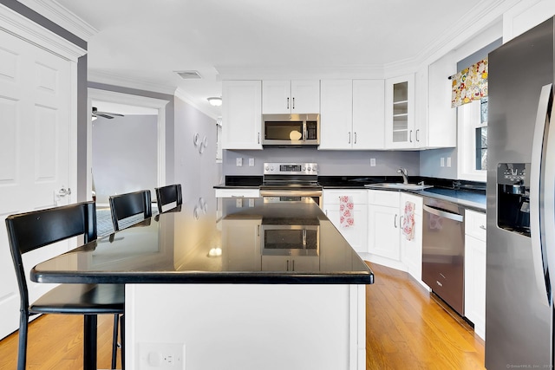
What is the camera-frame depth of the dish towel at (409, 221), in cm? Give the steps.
Edge pixels: (410, 201), (408, 240)
Physical size parallel to the image plane ≈ 36.9 cm
Size in pixels = √((410 − 408)² + (240 − 201)²) = 39 px
Focal length ≈ 350 px
Depth = focal length × physical size / size in pixels = 350 × 36.9 / 39 = 331.2 cm
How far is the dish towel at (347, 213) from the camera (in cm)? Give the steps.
Edge pixels: (346, 195), (346, 227)
Physical size parallel to the image plane ≈ 36.2 cm
Size in pixels = 227 − 195 = 32 px
Depth = focal length × physical size / size in pixels = 350 × 36.2 / 32 = 395.9 cm
